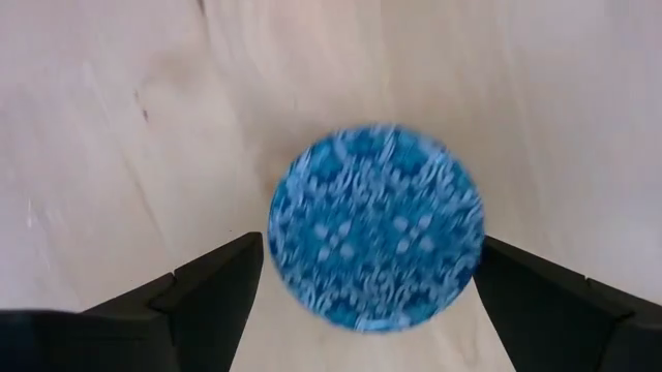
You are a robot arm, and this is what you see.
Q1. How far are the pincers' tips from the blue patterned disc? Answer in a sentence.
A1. Measured from the fingertips, the blue patterned disc is 1.7 cm away.

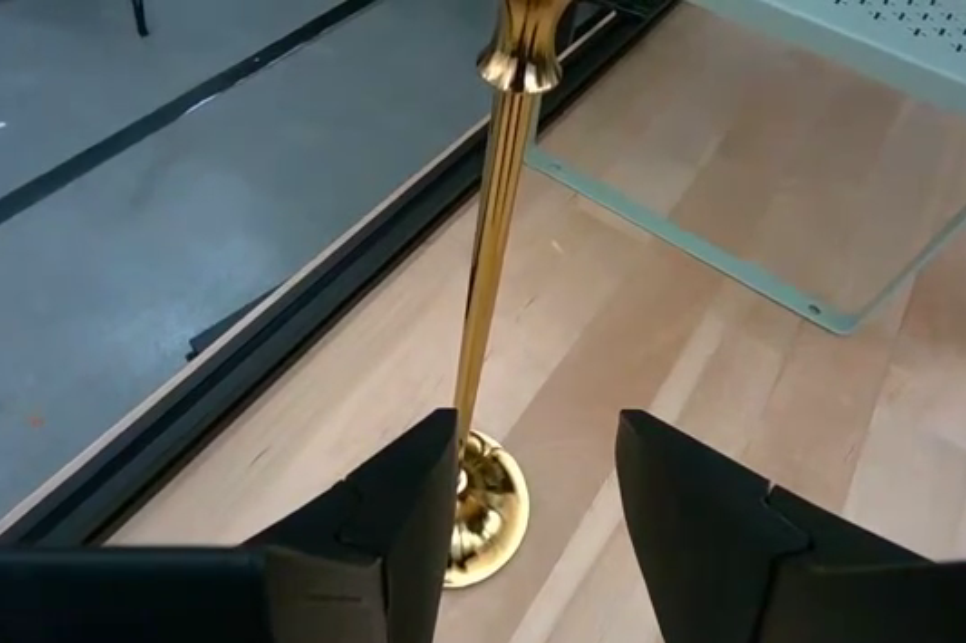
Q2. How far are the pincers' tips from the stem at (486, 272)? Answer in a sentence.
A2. Measured from the fingertips, the stem at (486, 272) is 3.2 cm away.

